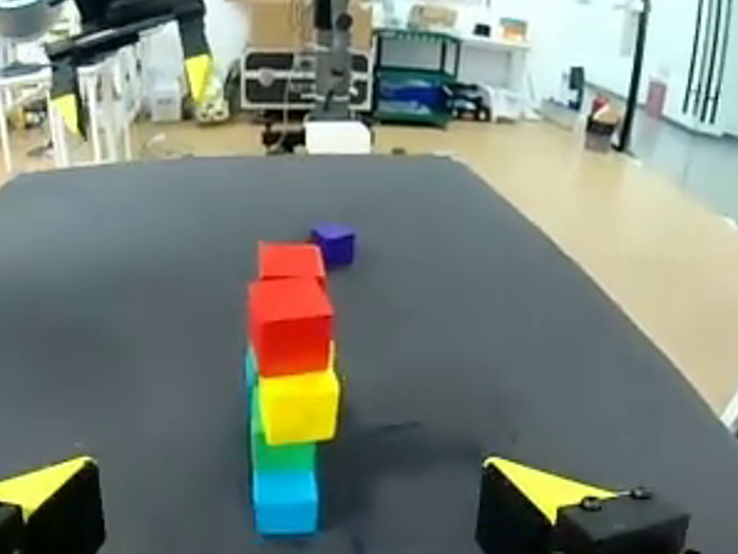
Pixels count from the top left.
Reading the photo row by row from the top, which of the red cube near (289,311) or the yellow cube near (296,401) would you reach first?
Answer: the red cube
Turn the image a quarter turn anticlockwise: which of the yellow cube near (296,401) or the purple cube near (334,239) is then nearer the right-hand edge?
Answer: the yellow cube
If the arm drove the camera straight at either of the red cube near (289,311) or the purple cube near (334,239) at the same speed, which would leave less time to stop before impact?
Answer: the red cube
